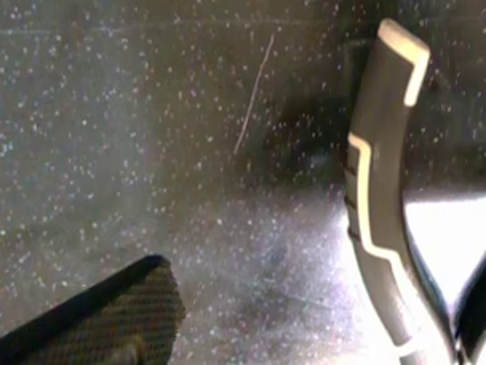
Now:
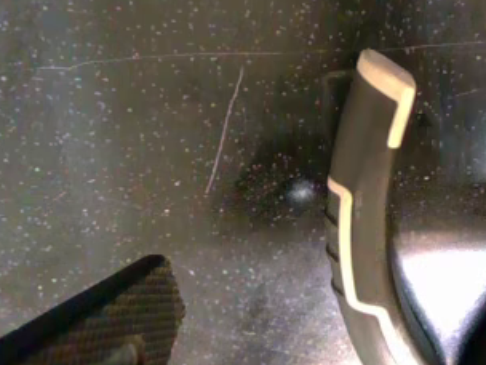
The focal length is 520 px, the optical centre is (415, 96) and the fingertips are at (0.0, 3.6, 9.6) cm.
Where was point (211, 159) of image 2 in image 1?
[242, 117]
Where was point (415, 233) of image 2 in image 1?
[424, 190]
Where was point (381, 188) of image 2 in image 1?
[397, 141]
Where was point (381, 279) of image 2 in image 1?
[394, 225]
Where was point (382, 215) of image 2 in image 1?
[397, 167]
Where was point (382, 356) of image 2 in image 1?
[393, 298]
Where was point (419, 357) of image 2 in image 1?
[426, 301]
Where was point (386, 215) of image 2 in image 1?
[400, 167]
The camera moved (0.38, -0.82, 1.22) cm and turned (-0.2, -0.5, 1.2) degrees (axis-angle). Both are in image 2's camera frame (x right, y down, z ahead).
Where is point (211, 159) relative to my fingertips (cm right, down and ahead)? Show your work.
In image 1: (242, 117)
Lens distortion: small
With the camera's turn undone = (242, 117) rotated by (0.2, 0.5, -1.2) degrees = (248, 119)
Parallax in y = 119 - 159 = -40 px
Pixels from centre = 119 - 96 = 23 px
Depth = (focal length * move down - pixels from centre * move ahead) / parallax = (520 * (-0.82) - 23 * 1.22) / (-40) = (-426.4 - 28.06) / (-40) = -454.46 / (-40) = 11.4 cm
Right of the camera = (x - centre x) * depth / focal length = (211 - 415) * 11.4 / 520 = -4.5 cm
Down from the camera = (y - centre y) * depth / focal length = (159 - 96) * 11.4 / 520 = 1.4 cm
Offset = (right, down, depth) - fingertips = (-4.5, 1.4, 11.4) - (0.0, 3.6, 9.6) = (-4.5, -2.2, 1.8) cm
Would the fingertips close on that exact spot? no
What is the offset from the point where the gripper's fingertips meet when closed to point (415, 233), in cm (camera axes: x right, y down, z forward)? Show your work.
In image 1: (424, 190)
Lens distortion: small
With the camera's turn undone = (424, 190) rotated by (0.2, 0.5, -1.2) degrees = (430, 188)
Parallax in y = 188 - 233 = -45 px
Pixels from centre = 188 - 96 = 92 px
Depth = (focal length * move down - pixels from centre * move ahead) / parallax = (520 * (-0.82) - 92 * 1.22) / (-45) = (-426.4 - 112.24) / (-45) = -538.64 / (-45) = 12.0 cm
Right of the camera = (x - centre x) * depth / focal length = (415 - 415) * 12.0 / 520 = 0.0 cm
Down from the camera = (y - centre y) * depth / focal length = (233 - 96) * 12.0 / 520 = 3.2 cm
Offset = (right, down, depth) - fingertips = (0.0, 3.2, 12.0) - (0.0, 3.6, 9.6) = (0.0, -0.4, 2.4) cm
Would the fingertips close on that exact spot? no
